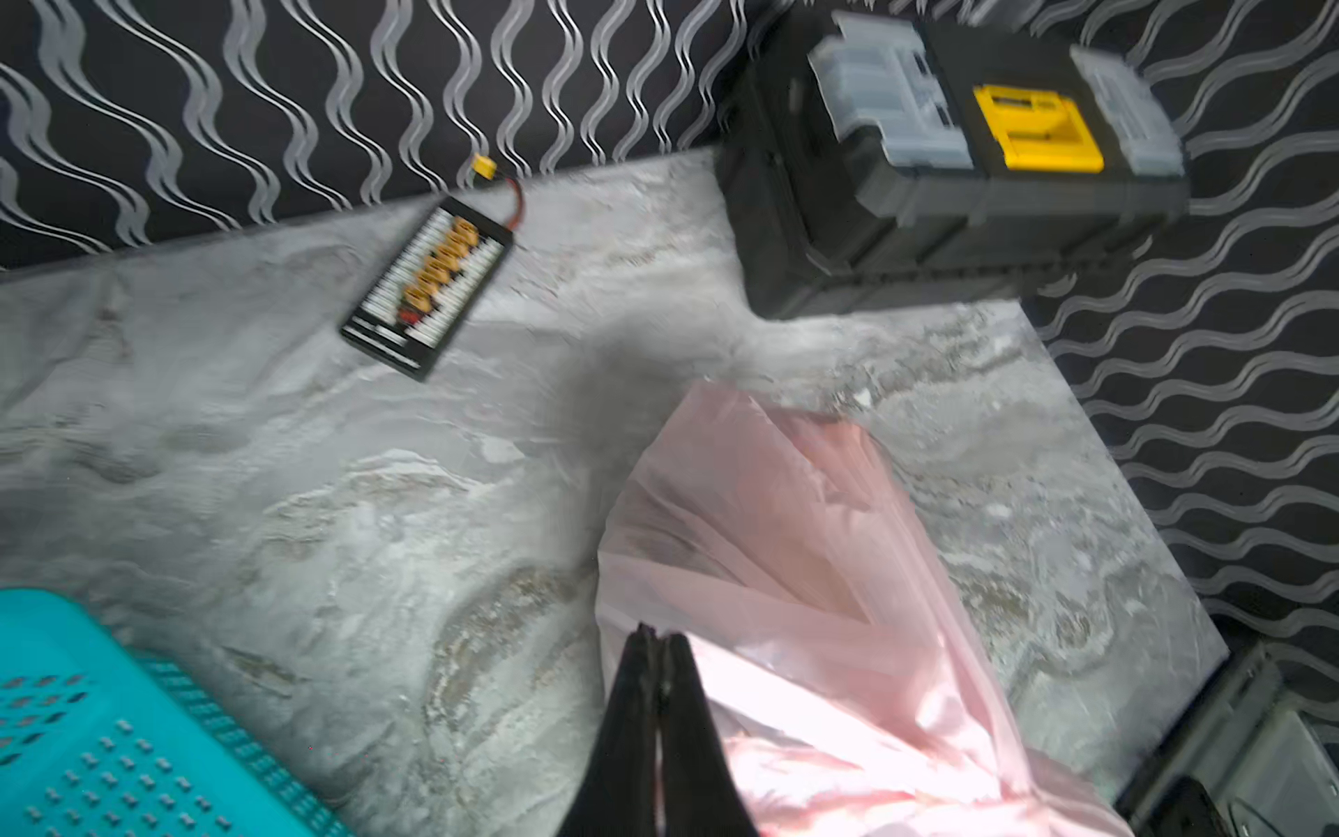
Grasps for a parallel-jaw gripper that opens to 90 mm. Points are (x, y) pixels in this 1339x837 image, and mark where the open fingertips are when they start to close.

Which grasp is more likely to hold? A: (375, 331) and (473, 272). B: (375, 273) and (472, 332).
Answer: B

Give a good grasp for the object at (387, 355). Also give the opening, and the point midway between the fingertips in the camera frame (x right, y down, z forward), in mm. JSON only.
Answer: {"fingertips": [[381, 258], [482, 314]], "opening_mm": 90, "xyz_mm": [-188, -86, 389]}

